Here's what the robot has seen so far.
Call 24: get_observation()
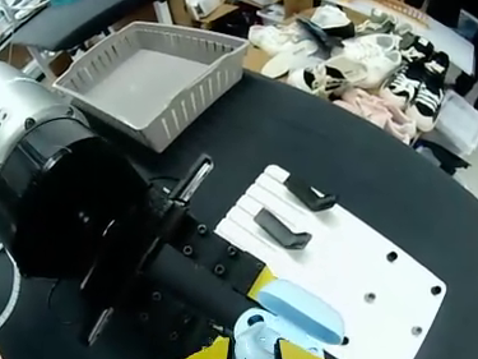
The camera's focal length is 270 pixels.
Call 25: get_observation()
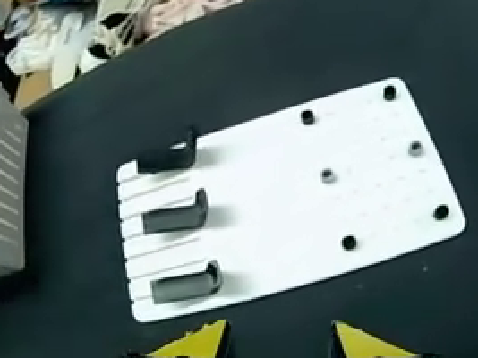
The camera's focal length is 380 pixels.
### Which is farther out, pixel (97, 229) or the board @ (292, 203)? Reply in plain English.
Pixel (97, 229), it's more distant.

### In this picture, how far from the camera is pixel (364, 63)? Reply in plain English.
0.356 m, roughly.

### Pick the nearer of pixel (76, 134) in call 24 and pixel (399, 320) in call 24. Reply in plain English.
That's pixel (76, 134) in call 24.

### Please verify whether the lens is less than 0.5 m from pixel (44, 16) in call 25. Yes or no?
No.

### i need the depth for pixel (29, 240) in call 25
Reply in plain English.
It's 0.401 m away.

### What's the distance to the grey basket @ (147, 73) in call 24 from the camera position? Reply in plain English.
It's 0.537 m away.

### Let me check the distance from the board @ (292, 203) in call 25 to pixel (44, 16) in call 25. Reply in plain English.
About 0.952 m, straight-line.

